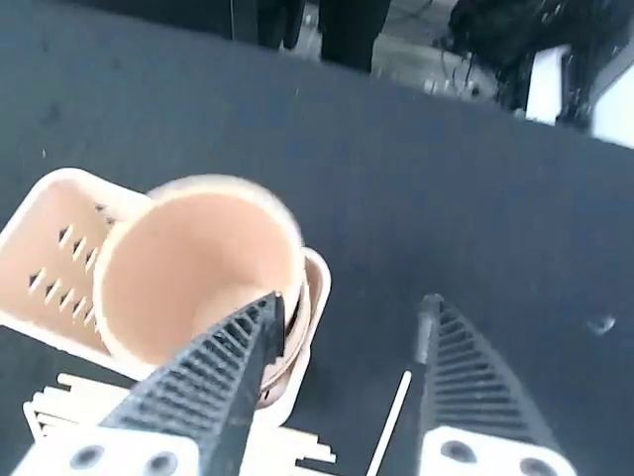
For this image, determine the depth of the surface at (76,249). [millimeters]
Around 255mm.
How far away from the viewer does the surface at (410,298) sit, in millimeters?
Around 354mm.
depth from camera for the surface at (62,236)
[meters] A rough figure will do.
Around 0.24m.
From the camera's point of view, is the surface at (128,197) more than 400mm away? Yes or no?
No.
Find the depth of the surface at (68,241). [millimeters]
Around 246mm.
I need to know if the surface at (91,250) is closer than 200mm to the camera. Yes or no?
No.
